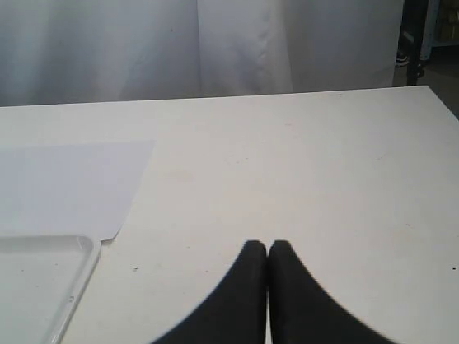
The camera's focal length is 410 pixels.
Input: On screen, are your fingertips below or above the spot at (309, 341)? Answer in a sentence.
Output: The fingertips appear above the spot at (309, 341) in the image.
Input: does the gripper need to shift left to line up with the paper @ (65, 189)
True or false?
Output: True
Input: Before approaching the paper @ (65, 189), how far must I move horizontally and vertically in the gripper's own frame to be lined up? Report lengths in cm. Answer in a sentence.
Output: To line the gripper up with the paper @ (65, 189) in its own frame, it should move 22.4cm to the left and 10.1cm down.
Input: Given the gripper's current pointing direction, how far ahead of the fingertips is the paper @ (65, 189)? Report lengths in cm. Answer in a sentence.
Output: To be level with the paper @ (65, 189), the gripper must still advance 34.2cm.
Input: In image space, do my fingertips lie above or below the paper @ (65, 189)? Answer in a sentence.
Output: The fingertips appear below the paper @ (65, 189) in the picture.
